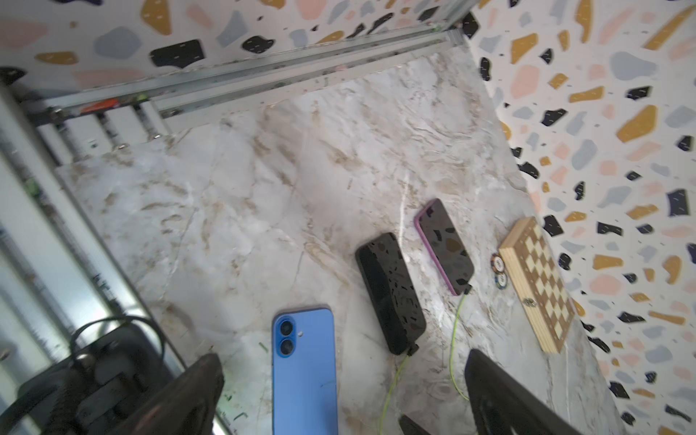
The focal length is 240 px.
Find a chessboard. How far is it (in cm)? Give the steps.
Pixel: (525, 252)
Opposite edges: (514, 226), (563, 342)
Size in pixels = √((563 - 514)² + (342 - 226)²) = 126 px
Real size ≈ 24.8 cm
Distance = focal length · real size / size in pixels = 240 · 24.8 / 126 = 47.2 cm
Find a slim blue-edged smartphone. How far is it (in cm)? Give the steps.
Pixel: (305, 406)
Opposite edges: (273, 372), (335, 371)
Size in pixels = √((335 - 273)² + (372 - 371)²) = 62 px
Real size ≈ 6.9 cm
Distance = focal length · real size / size in pixels = 240 · 6.9 / 62 = 26.7 cm
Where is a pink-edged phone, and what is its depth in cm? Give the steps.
Pixel: (438, 234)
Opposite edges: (424, 207), (468, 292)
Size in pixels = √((468 - 424)² + (292 - 207)²) = 96 px
Real size ≈ 15.8 cm
Distance = focal length · real size / size in pixels = 240 · 15.8 / 96 = 39.5 cm
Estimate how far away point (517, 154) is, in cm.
60.1
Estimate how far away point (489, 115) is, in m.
0.541
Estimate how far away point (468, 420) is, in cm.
38.0
